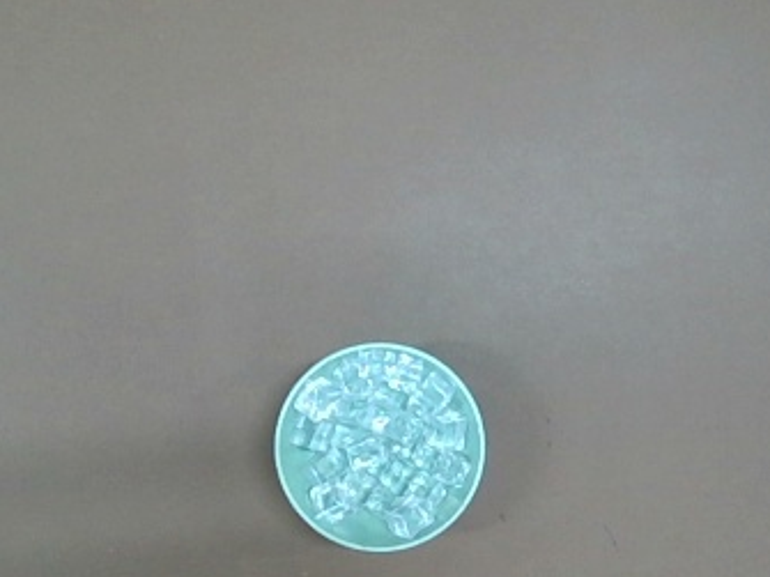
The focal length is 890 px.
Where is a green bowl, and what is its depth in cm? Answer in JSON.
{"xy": [362, 529], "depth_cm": 58.9}
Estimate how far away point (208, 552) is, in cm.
62.1
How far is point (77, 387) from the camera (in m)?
0.613
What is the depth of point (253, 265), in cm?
61.2
